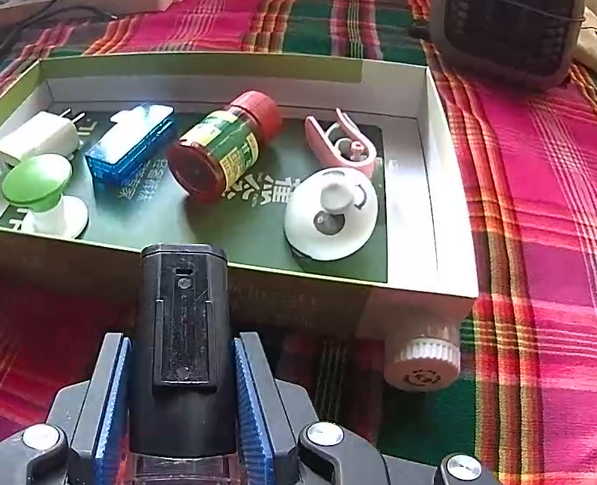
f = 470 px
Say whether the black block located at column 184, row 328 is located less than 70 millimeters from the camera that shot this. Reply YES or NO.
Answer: NO.
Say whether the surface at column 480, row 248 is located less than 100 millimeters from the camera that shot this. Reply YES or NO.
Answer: NO.
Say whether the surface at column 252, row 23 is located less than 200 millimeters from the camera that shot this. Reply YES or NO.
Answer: NO.
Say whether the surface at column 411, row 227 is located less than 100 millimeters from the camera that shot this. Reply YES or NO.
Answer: NO.
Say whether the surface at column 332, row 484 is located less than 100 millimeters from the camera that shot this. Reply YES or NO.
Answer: YES.
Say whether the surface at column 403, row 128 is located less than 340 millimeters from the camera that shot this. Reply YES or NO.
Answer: YES.
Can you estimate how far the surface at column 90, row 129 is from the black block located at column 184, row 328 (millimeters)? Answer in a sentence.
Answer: The straight-line distance between the black block located at column 184, row 328 and the surface at column 90, row 129 is 195 millimeters.
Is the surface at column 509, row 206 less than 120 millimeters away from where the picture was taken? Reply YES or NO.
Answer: NO.
